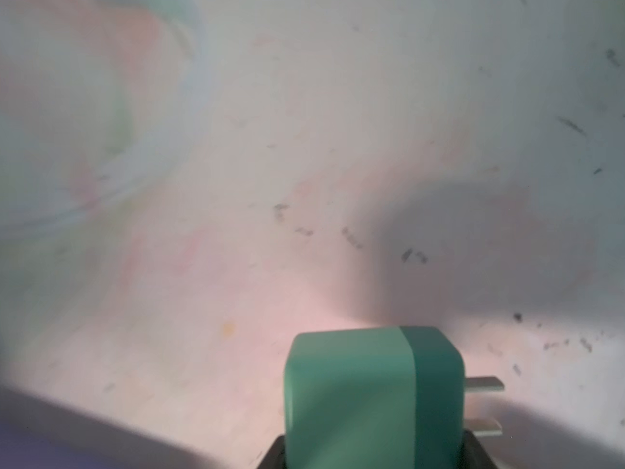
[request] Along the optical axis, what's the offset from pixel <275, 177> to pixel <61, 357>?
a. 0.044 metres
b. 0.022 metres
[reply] a.
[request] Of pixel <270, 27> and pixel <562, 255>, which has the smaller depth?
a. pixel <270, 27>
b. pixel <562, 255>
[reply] b.
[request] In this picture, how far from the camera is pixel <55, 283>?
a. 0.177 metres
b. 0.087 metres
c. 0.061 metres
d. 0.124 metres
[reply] a.
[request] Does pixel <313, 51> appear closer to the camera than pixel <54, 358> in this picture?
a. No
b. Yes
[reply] b.
